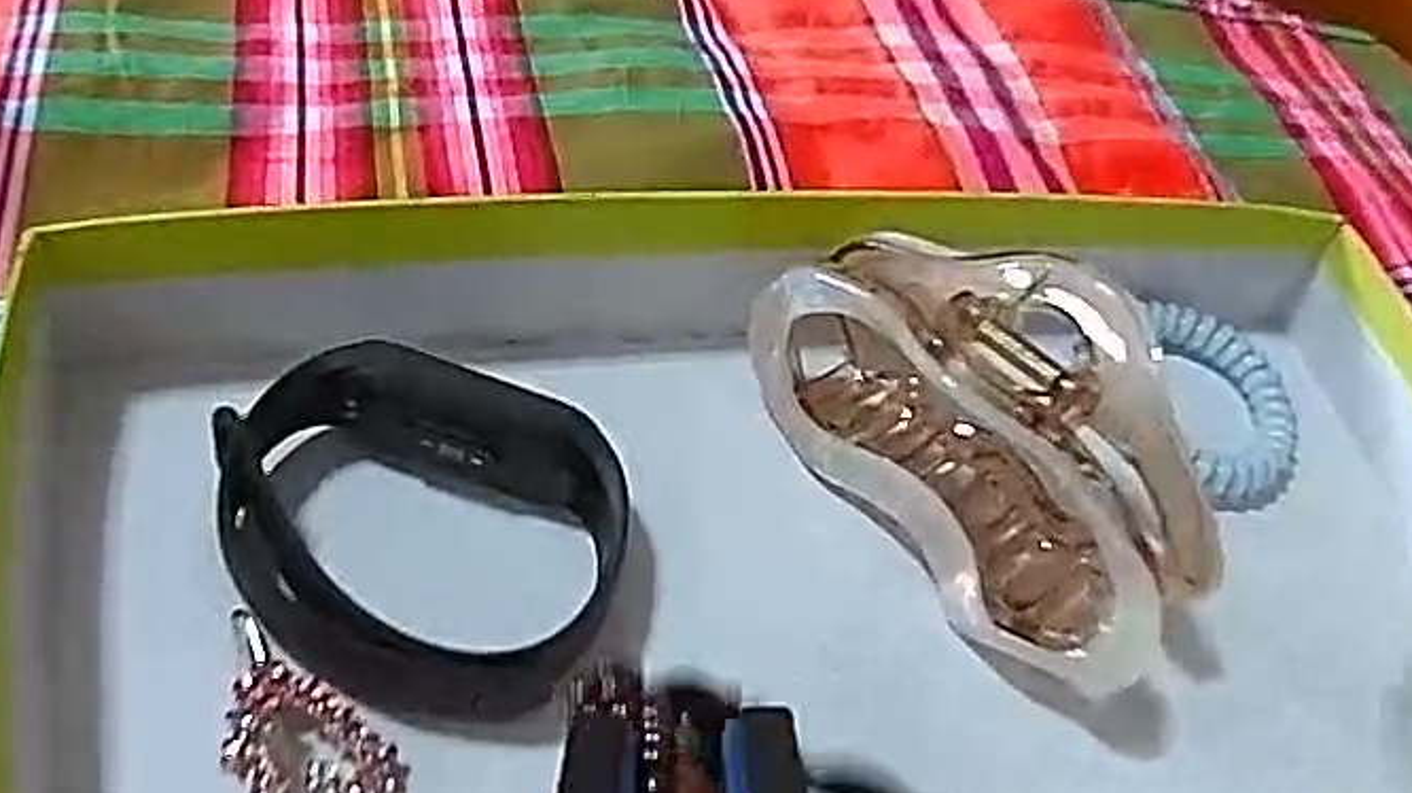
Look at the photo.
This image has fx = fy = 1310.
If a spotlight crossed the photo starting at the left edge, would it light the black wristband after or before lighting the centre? Before
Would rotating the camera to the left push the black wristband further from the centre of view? No
